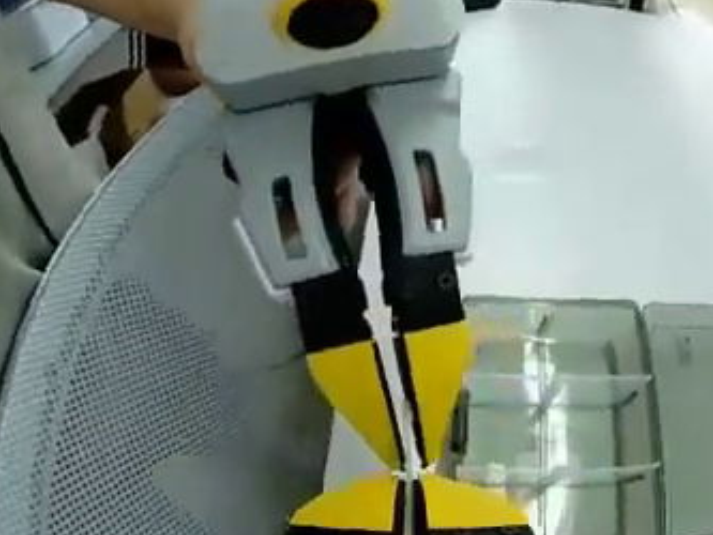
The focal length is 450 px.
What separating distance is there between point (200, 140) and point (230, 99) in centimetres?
16.5

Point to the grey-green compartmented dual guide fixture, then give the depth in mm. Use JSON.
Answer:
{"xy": [647, 431], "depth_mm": 210}

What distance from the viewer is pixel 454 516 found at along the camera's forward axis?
8.4 cm

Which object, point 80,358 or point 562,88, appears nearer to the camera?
point 80,358

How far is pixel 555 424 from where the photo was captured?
254mm

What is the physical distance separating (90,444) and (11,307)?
8.3cm

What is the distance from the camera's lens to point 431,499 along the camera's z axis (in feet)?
0.30

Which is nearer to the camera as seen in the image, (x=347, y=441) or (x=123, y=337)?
(x=123, y=337)

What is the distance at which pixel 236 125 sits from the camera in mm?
139

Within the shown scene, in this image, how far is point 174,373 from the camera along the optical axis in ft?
0.83

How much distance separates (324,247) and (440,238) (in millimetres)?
35

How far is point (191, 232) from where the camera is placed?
0.902ft

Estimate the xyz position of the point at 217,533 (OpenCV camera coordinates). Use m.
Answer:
(-0.090, 0.164, 0.236)

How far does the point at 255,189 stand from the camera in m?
0.14

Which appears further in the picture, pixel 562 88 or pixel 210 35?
pixel 562 88

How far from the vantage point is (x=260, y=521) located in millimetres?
257

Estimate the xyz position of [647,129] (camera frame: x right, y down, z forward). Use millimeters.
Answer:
(315, -155, 404)

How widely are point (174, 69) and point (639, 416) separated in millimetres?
947

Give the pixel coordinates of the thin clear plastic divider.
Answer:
[572, 392]
